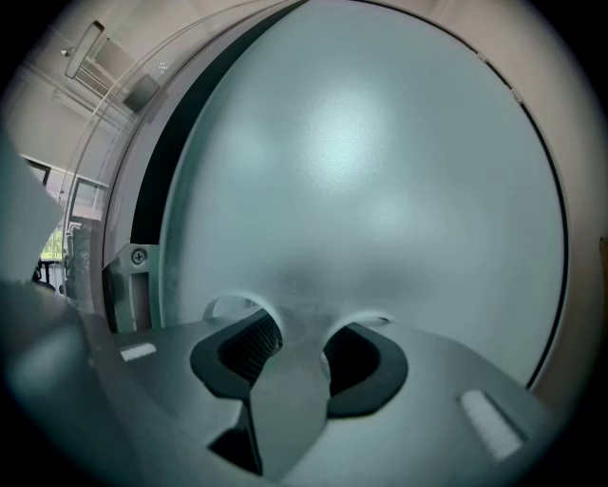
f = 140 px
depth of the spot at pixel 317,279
0.10 metres

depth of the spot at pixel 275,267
0.10 metres

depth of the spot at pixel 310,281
0.10 metres

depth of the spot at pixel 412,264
0.10 metres

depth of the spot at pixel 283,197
0.10 metres

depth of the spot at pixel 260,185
0.10 metres

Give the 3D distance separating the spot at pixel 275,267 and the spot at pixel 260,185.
0.06 metres

